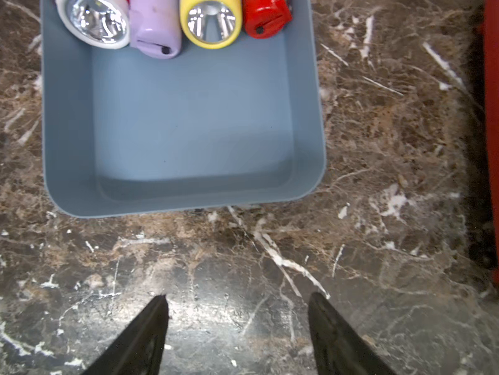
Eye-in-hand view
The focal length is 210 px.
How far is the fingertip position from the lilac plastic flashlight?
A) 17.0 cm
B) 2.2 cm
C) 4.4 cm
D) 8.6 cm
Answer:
A)
